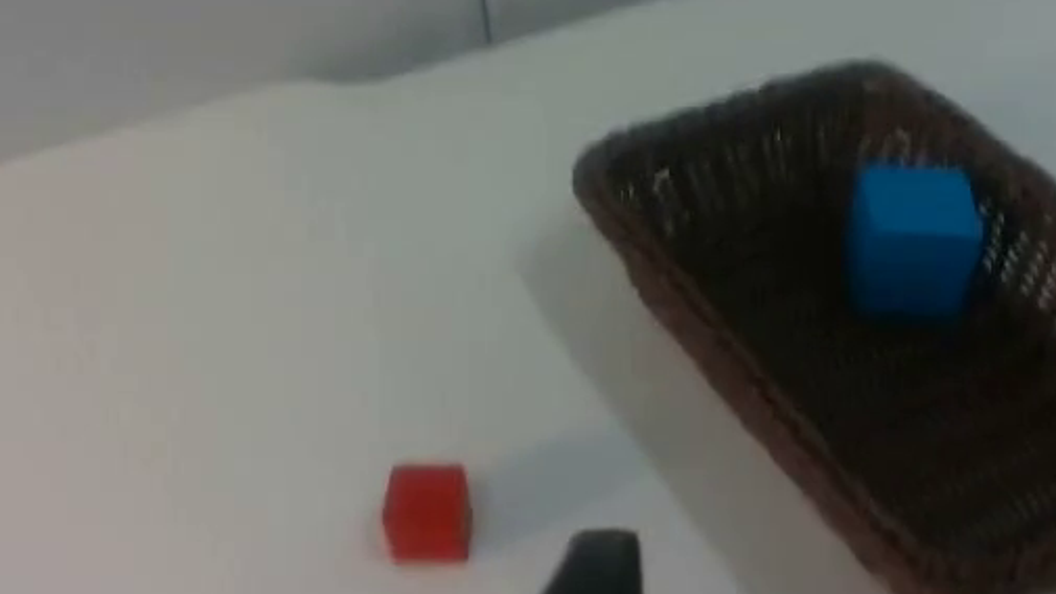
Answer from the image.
Q: How wide does the hand have to open to take the blue cube? Roughly is fine.
A: 64 millimeters
Q: I want to know how far the basket is from the camera. Roughly is fine.
A: 502 millimeters
Q: what depth is the blue cube at
Roughly is fine.
A: 557 millimeters
